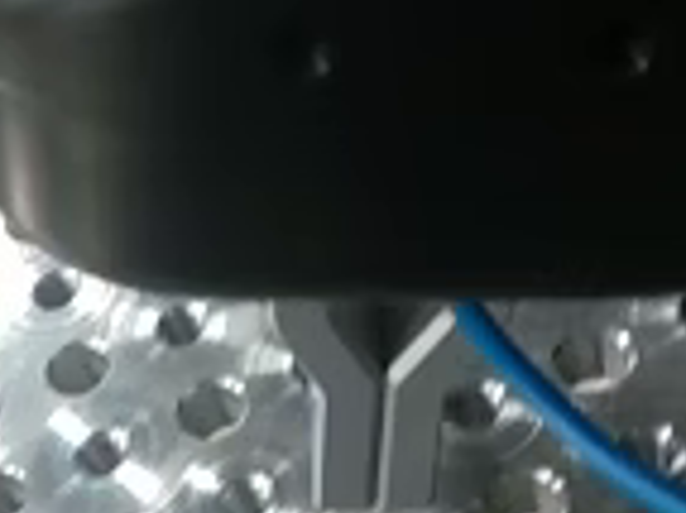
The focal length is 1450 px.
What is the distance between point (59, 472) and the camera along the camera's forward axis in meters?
0.17

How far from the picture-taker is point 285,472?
6.51 inches

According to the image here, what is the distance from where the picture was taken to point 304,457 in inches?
6.53

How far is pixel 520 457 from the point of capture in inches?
6.31
